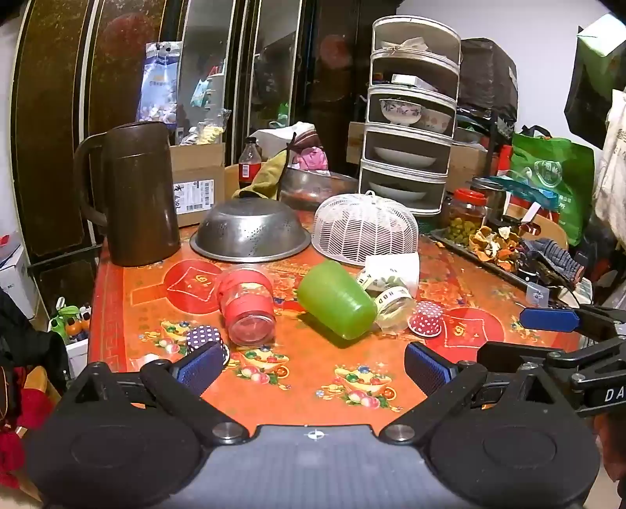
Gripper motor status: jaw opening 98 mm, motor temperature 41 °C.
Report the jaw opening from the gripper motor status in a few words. 98 mm
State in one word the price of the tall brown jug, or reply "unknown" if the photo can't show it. Unknown
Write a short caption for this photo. Cluttered table with cups and kitchenware
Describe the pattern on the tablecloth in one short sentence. It has colorful fruit and floral designs on an orange background.
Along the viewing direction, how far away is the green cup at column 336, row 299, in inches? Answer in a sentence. From the lens, the green cup at column 336, row 299 is about 12.8 inches away.
